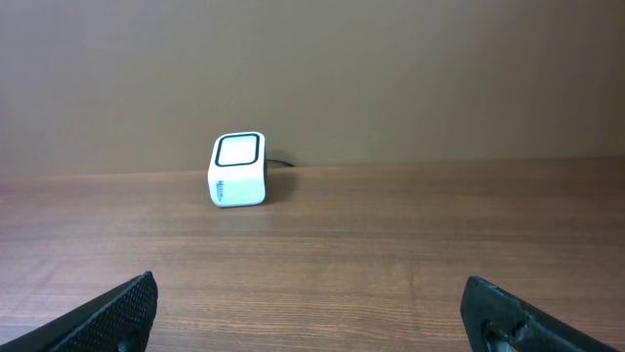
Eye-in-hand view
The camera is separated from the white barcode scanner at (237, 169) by 50.5 cm.
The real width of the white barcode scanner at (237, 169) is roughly 9.4 cm.
